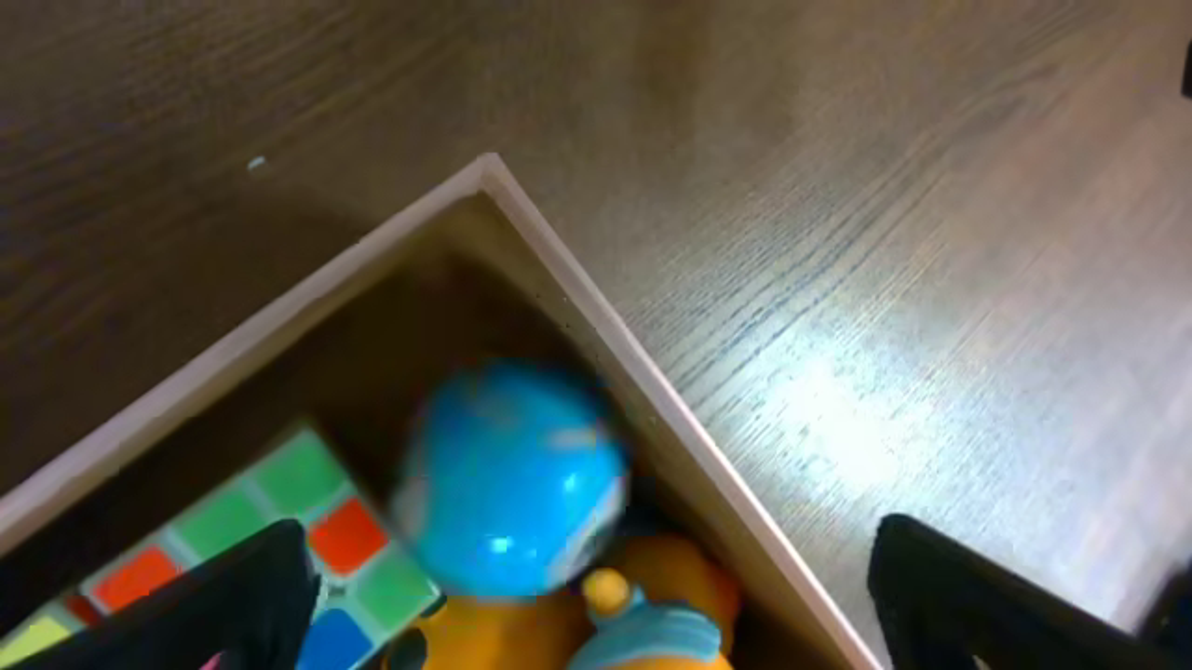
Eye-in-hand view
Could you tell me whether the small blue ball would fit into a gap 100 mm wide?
Yep.
